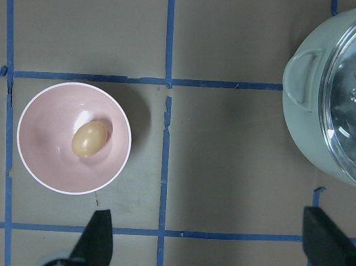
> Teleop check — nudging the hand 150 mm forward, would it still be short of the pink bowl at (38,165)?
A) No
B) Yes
B
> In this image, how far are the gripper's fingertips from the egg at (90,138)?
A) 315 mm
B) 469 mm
A
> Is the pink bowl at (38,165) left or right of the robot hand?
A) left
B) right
A
